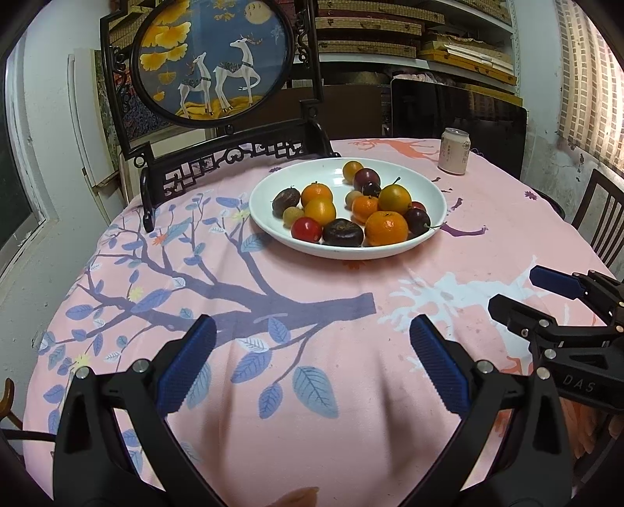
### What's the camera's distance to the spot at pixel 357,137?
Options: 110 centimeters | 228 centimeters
110 centimeters

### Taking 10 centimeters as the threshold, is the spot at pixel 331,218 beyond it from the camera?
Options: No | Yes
Yes

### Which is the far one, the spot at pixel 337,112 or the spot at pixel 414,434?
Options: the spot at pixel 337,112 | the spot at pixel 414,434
the spot at pixel 337,112

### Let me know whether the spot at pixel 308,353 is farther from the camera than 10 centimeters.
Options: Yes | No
Yes

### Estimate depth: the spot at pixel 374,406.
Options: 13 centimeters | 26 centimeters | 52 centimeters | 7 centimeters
13 centimeters

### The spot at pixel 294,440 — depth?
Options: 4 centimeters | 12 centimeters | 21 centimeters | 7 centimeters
12 centimeters

